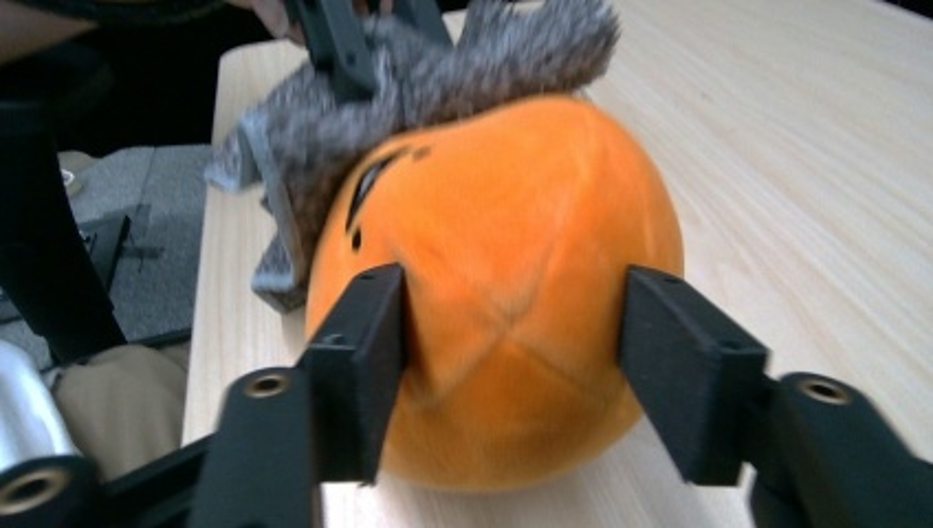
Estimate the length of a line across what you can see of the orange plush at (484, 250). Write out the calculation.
Physical span ≈ 9.2 cm
Endpoints: (450, 125), (547, 475)
Span in pixels = sqrt((547 - 450)^2 + (475 - 125)^2) = 363 px
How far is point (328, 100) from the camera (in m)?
0.142
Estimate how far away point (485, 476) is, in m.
0.102
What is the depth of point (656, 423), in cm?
8.7
